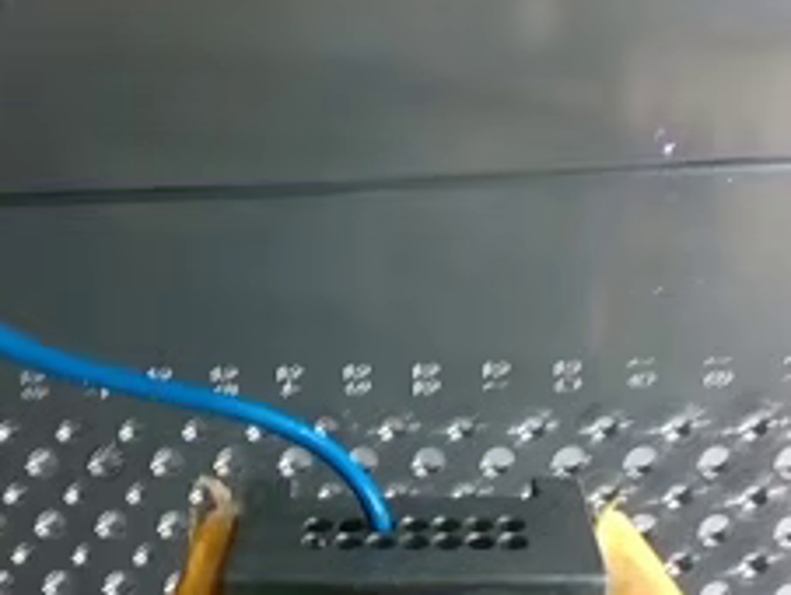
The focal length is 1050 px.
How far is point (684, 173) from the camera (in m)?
0.275
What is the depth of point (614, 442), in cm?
29.4
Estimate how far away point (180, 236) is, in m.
0.301
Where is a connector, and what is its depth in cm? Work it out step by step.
Pixel: (414, 561)
Opposite edges: (225, 568), (603, 568)
Size in pixels = 603 - 225 = 378 px
Physical size: about 4.2 cm
Depth = focal length * physical size / size in pixels = 1050 * 4.2 / 378 = 11.7 cm
